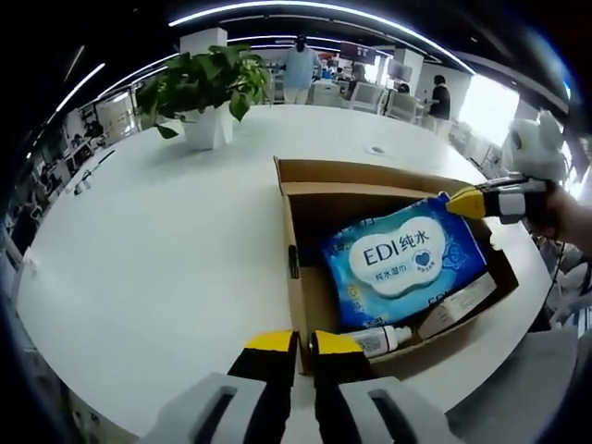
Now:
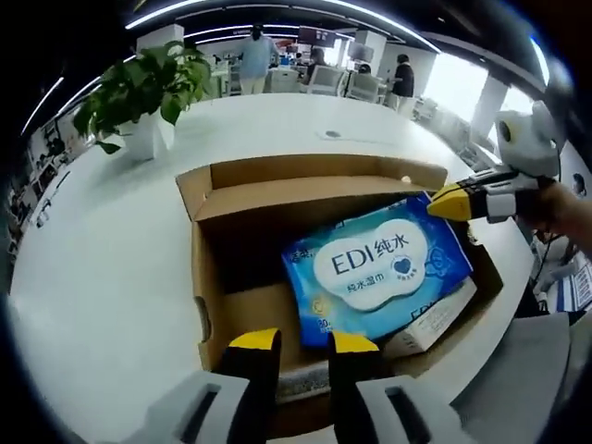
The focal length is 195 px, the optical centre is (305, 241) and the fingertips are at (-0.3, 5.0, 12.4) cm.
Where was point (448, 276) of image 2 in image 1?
[462, 269]
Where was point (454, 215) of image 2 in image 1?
[470, 212]
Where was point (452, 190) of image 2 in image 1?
[469, 190]
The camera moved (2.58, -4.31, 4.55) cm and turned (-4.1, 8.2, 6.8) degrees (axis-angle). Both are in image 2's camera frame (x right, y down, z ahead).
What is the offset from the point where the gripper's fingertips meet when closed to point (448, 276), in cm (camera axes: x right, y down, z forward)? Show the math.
Match in image 1: (462, 269)
Lens distortion: too large to triangulate
Estimated depth ≈ 14.7 cm
Right of the camera ≈ 13.6 cm
Down from the camera ≈ 3.3 cm
Offset = (right, down, depth) - fingertips = (13.6, 3.3, 14.7) - (-0.3, 5.0, 12.4) = (13.9, -1.7, 2.3) cm
Between the fingers? no
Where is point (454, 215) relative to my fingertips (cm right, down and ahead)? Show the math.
Match in image 1: (470, 212)
Lens distortion: too large to triangulate
Estimated depth ≈ 14.7 cm
Right of the camera ≈ 14.5 cm
Down from the camera ≈ -2.6 cm
Offset = (right, down, depth) - fingertips = (14.5, -2.6, 14.7) - (-0.3, 5.0, 12.4) = (14.8, -7.6, 2.3) cm
Between the fingers? no
